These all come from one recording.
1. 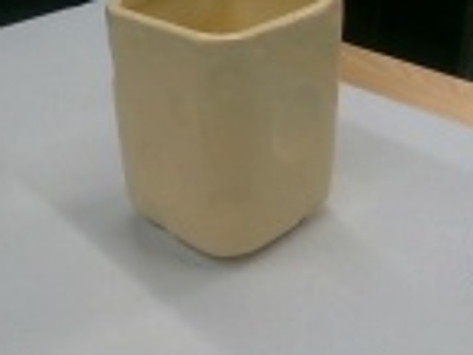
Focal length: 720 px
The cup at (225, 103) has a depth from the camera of 28 cm.
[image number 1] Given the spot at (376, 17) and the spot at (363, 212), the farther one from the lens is the spot at (376, 17).
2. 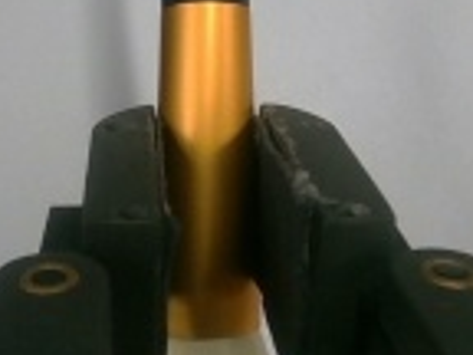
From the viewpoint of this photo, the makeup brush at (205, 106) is 9 cm away.
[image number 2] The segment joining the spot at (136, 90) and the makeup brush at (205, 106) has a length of 12 cm.
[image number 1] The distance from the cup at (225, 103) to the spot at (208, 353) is 10 cm.
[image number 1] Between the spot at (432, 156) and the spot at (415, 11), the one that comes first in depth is the spot at (432, 156).
